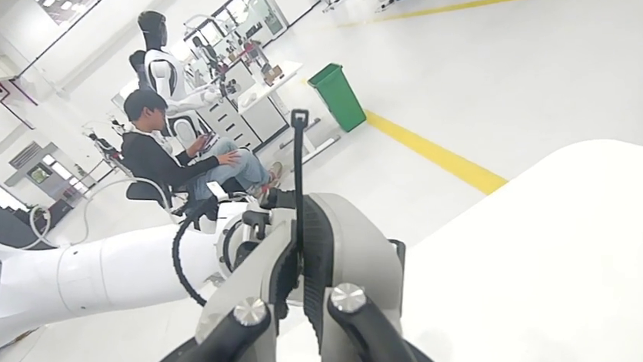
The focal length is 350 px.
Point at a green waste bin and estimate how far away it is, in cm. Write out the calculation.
Location: (328, 82)
Edges: (322, 70), (360, 123)
Size in the image = √((360 - 322)² + (123 - 70)²) = 65 px
Physical size ≈ 48.2 cm
Distance from the camera = focal length × physical size / size in the image = 350 × 48.2 / 65 = 259.5 cm
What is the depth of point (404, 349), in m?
0.076
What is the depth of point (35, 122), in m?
5.905
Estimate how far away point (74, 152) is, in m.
6.079
